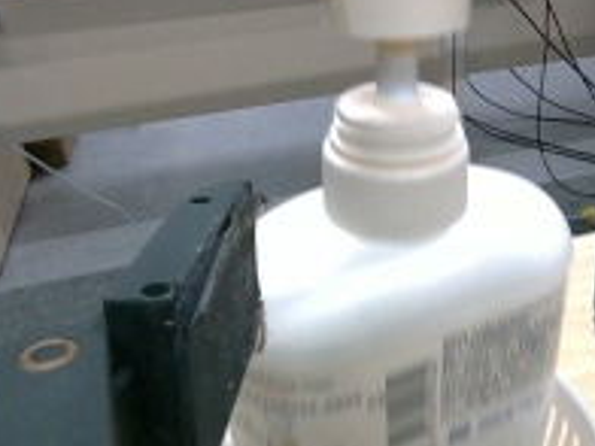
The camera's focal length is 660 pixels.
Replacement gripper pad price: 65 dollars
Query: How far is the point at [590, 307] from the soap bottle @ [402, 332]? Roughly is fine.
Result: 294 mm.
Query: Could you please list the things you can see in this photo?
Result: I can see a white pump bottle with a printed label, a dark gripper jaw, and some black cables.
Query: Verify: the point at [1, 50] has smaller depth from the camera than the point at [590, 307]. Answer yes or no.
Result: No.
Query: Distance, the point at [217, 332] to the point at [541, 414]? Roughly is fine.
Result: 137 mm.
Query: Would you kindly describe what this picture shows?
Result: The picture shows a close-up of a white pump bottle with a dark gripper jaw beside it on the left and thin black cables in the background.
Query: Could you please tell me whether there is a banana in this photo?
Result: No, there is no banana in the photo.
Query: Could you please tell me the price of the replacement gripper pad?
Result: The replacement gripper pad costs 65 dollars.
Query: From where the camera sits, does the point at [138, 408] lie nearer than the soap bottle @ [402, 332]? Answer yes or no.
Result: Yes.
